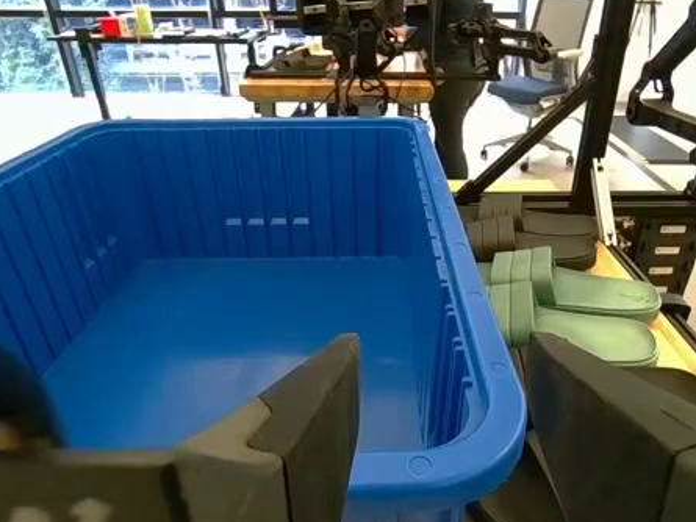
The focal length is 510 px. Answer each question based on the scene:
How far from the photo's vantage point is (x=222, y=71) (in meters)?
4.801

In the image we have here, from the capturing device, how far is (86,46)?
4116mm

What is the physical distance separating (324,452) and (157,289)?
664 millimetres

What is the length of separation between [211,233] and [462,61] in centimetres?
179.1

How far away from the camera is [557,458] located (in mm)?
86

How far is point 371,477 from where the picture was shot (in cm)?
19.1

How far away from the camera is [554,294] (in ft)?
1.905

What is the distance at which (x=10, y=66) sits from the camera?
5049 mm

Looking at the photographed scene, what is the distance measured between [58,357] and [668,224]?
3.095ft

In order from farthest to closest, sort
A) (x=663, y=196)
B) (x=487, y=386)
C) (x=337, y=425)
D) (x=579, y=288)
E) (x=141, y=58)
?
1. (x=141, y=58)
2. (x=663, y=196)
3. (x=579, y=288)
4. (x=487, y=386)
5. (x=337, y=425)

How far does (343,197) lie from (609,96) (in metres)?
0.463

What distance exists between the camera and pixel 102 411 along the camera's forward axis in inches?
19.89

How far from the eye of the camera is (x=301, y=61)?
2.331m

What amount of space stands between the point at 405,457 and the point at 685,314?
0.579 metres

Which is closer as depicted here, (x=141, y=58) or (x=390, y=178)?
(x=390, y=178)

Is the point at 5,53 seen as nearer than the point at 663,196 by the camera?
No

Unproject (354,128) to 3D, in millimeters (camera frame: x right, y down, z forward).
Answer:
(10, -172, 665)

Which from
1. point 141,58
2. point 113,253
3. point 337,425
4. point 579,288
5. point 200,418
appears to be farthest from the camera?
point 141,58

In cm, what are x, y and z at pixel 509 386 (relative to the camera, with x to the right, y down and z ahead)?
(7.4, 5.8, 22.6)

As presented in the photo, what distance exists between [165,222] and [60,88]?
527.2cm

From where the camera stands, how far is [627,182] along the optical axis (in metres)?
3.190

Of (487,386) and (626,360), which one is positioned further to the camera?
(626,360)

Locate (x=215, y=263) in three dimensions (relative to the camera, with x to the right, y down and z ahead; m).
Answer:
(-0.188, 0.003, 0.750)
